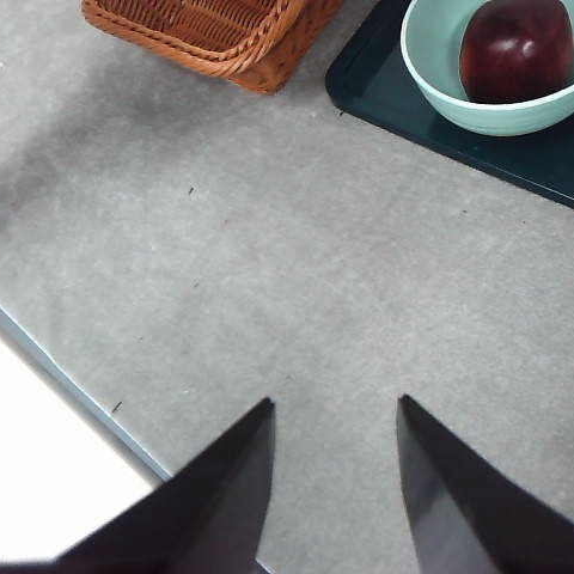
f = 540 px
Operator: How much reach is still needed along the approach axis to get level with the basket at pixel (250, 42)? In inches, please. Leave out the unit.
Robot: 10.6
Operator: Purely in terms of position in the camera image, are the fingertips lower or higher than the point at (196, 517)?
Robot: higher
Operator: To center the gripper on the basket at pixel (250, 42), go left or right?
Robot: left
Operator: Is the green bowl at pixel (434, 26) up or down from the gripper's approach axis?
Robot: up
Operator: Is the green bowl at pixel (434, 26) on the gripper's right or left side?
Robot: right
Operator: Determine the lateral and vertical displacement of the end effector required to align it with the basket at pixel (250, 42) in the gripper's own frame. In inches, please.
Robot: 2.1 left, then 3.6 up
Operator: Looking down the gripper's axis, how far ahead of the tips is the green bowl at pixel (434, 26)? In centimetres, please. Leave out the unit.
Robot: 26.3
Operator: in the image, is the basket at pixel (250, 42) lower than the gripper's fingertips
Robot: no
